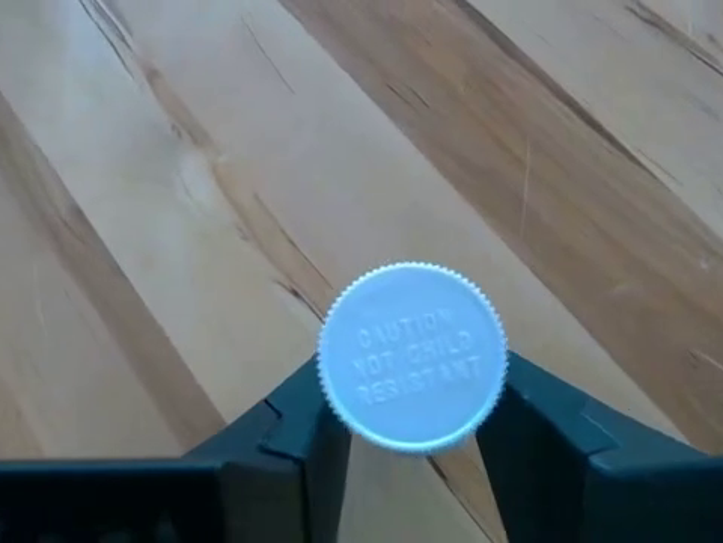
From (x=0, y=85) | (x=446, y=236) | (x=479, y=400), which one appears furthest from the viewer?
(x=0, y=85)

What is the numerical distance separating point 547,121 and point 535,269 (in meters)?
0.043

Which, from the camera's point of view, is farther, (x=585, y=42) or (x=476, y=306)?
(x=585, y=42)

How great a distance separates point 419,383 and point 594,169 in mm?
97

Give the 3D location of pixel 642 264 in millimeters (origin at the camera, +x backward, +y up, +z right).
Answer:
(-126, 2, 74)

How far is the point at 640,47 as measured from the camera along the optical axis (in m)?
0.139

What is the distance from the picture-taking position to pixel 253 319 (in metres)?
0.135

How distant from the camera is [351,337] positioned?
69mm

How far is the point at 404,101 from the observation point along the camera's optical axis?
5.64 inches

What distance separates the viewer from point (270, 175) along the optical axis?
143mm

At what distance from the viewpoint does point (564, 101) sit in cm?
13.8

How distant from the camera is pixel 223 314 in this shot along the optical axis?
0.446ft

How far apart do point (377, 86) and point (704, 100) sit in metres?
0.092

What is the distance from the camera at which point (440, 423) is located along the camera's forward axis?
6.6cm

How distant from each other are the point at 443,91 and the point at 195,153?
3.01 inches

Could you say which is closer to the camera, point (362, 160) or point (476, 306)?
point (476, 306)

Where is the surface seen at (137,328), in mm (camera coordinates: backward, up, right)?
(-138, -16, -63)

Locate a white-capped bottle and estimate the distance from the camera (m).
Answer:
(410, 358), 0.068 m
